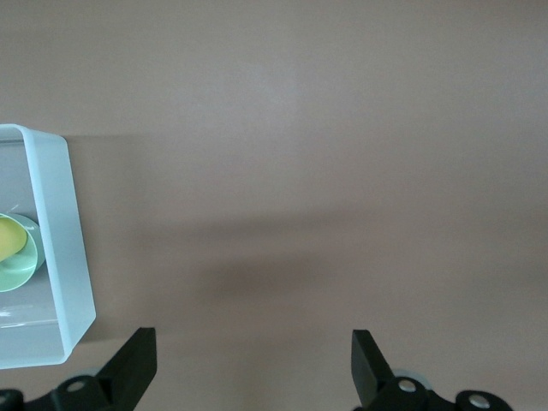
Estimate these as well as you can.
1. Which sits in front relative to the camera, the surface at (176,385) or the surface at (11,187)?
The surface at (11,187).
2. How far are the surface at (11,187) and the bin at (66,240) from each other? A rough figure will do.
130 millimeters.
3. distance from camera to the surface at (464,62)? A rough figure will do.
515 millimeters.
4. Is the distance from the camera to the surface at (435,342) greater than the distance to the surface at (326,109)? (yes/no)
Yes.
5. The bin at (66,240) — depth? A rough figure will do.
485 millimeters.
6. The surface at (140,91) is how far from the camera? A rough figure will do.
497 millimeters.
7. Check whether the distance from the camera to the surface at (232,110) is below 310 millimeters. (yes/no)
No.
